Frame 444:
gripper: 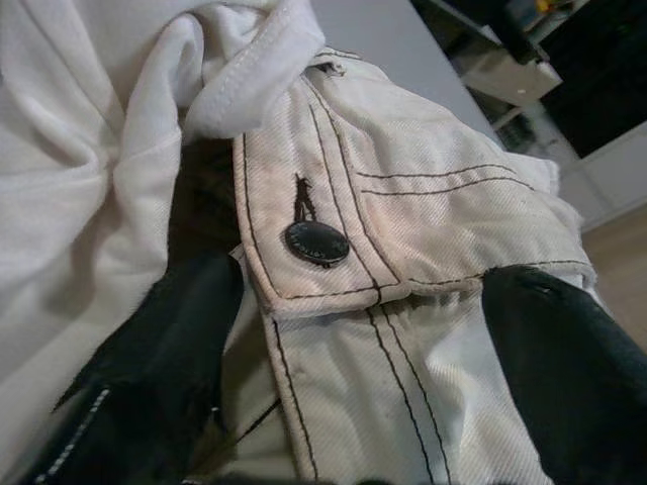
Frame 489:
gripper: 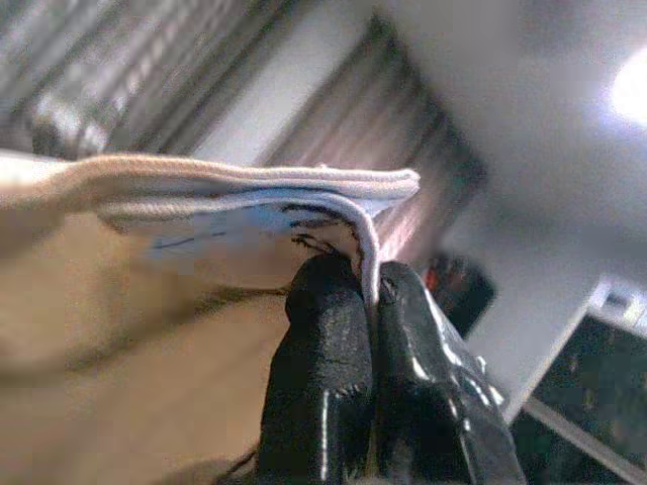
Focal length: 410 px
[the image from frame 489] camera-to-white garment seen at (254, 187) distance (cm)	7
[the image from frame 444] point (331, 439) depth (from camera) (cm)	9
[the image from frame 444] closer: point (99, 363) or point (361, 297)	point (99, 363)
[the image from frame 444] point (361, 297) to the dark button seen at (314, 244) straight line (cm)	2
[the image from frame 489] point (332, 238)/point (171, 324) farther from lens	point (171, 324)
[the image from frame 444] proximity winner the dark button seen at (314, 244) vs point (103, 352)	point (103, 352)
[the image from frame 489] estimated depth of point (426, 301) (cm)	7
